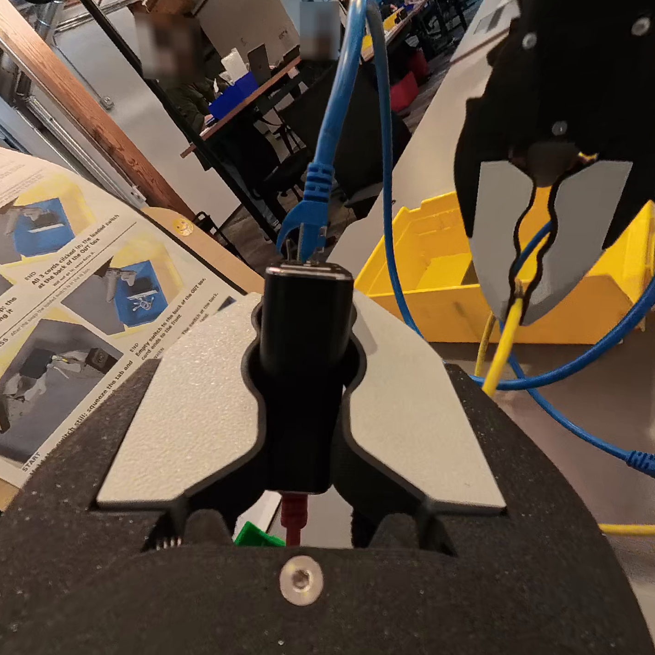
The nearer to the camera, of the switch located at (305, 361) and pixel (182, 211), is the switch located at (305, 361).
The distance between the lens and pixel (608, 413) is 0.334 metres.
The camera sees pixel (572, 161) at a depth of 0.202 metres.
